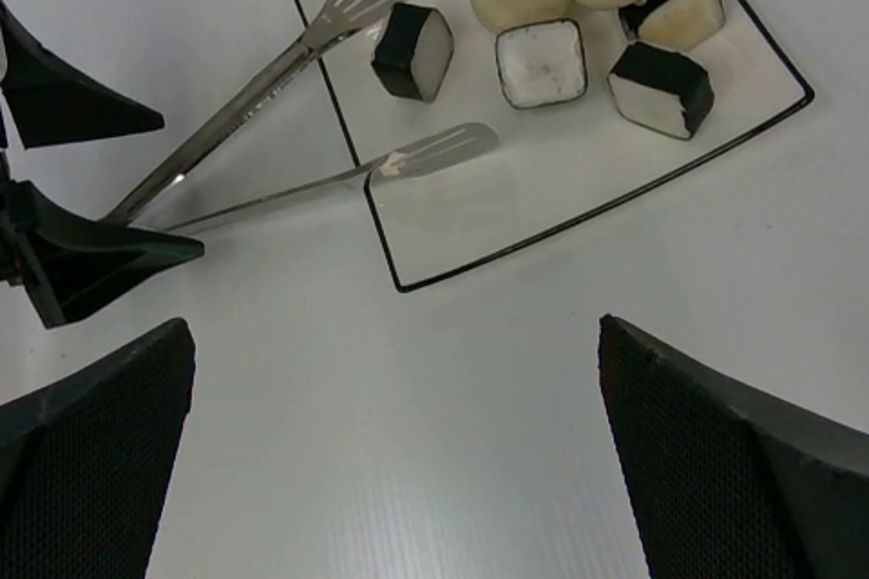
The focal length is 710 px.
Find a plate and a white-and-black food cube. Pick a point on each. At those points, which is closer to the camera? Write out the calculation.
Plate: at (571, 161), depth ~ 36.8 cm
White-and-black food cube: at (663, 91), depth ~ 31.8 cm
Compare the depths: 31.8 < 36.8
Answer: white-and-black food cube
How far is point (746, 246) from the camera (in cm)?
33.0
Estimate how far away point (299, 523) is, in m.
0.37
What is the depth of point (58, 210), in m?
0.31
